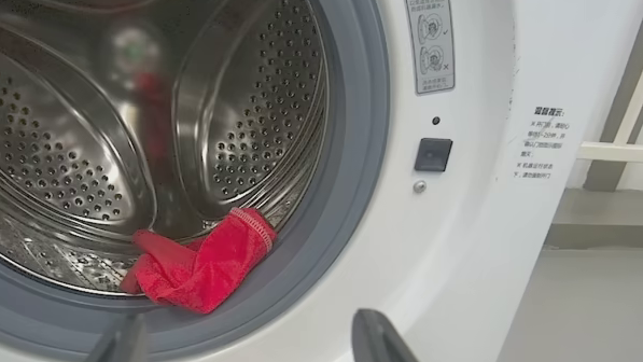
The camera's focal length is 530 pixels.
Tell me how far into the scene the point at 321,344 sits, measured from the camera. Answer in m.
0.393 m.
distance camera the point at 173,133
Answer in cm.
67.1 cm.
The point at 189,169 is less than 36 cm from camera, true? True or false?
False.
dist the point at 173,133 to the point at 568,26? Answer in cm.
47.8 cm.
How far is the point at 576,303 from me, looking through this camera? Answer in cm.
111.7 cm.
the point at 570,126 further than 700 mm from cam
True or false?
False.
